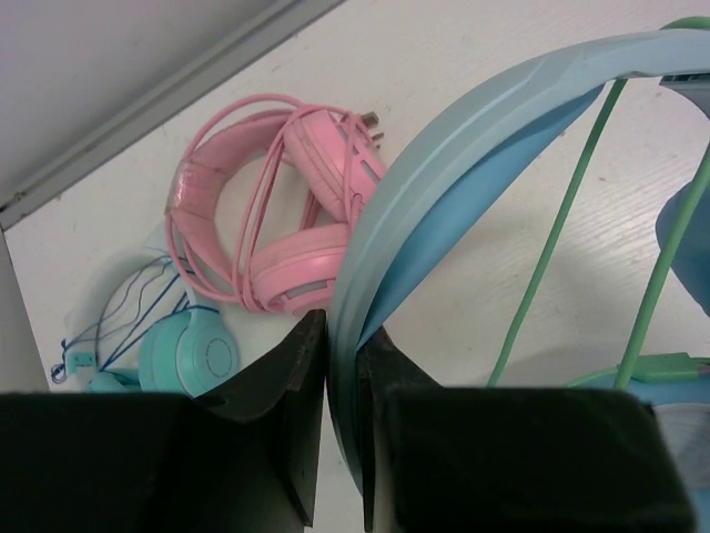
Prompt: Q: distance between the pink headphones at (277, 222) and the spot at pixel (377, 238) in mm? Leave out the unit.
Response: 306

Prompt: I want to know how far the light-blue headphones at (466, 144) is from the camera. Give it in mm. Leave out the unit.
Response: 101

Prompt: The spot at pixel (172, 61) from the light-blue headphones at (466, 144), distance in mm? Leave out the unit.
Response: 474

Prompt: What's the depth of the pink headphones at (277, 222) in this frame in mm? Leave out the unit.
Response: 401

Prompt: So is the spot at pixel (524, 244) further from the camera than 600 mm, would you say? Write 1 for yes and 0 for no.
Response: 0

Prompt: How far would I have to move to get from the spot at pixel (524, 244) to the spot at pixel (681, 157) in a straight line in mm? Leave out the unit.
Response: 126

